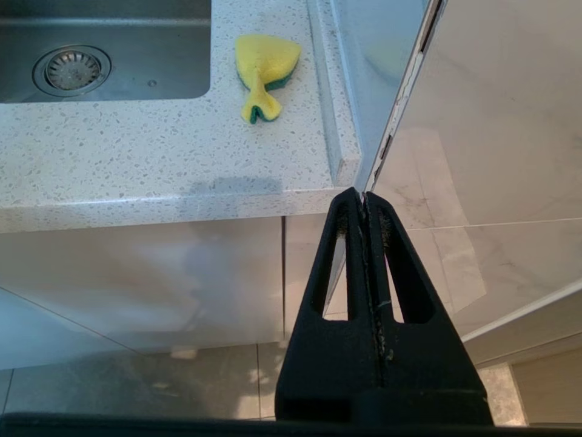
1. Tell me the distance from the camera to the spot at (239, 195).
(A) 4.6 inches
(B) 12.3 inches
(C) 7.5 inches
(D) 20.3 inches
(B) 12.3 inches
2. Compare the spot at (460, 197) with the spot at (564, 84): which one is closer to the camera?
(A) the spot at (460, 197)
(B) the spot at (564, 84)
(B) the spot at (564, 84)
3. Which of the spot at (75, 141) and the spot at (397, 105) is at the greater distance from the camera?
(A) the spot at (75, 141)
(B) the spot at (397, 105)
(A) the spot at (75, 141)
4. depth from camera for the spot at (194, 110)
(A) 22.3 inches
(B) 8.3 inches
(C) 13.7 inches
(C) 13.7 inches
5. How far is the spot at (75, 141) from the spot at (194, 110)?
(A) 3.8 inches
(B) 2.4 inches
(A) 3.8 inches
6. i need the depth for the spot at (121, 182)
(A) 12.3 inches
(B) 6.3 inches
(A) 12.3 inches
